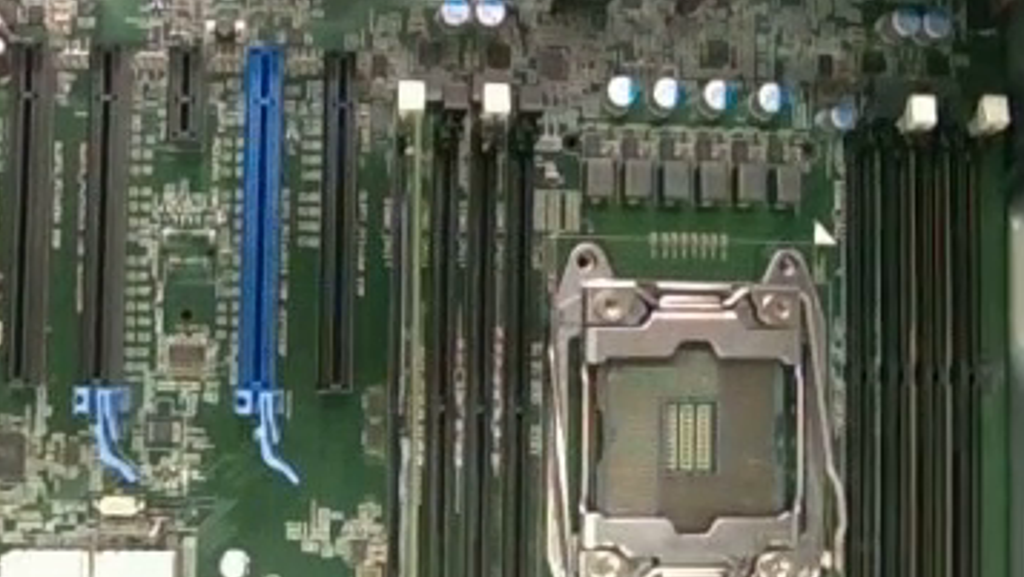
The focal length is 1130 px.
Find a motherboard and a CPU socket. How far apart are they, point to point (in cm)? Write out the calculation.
Motherboard: at (414, 305), depth ~ 30.4 cm
CPU socket: at (689, 457), depth ~ 30.5 cm
Difference across the image ~ 8.5 cm
Depth difference = 30.5 - 30.4 = 0.1 cm
Total distance = sqrt(difference across the image**2 + depth difference**2) = sqrt(8.5**2 + 0.1**2) = 8.5 cm
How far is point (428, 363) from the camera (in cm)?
30.4
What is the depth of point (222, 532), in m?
0.300
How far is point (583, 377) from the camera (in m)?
0.301
